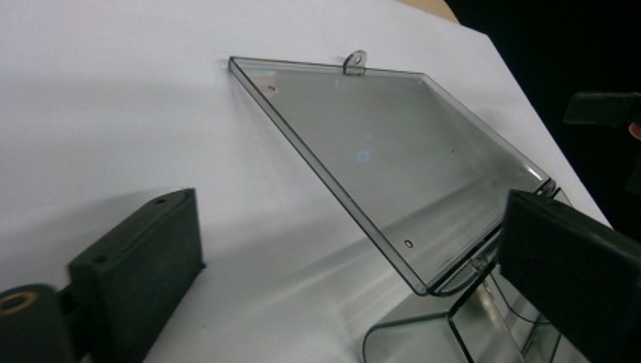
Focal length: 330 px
Compared with point 129,221, is the lid at 393,174 farther from the camera? (yes/no) Answer: yes
Relative to the camera, is point 602,333 nearer than point 80,133? (yes/no) Answer: yes
Camera-to-point 554,254 range in cm? Answer: 7.3 centimetres
Check: point 418,85 nearer than 15 centimetres to camera? (yes/no) Answer: no
distance from camera to point 546,221 in cm? Answer: 7.5 centimetres
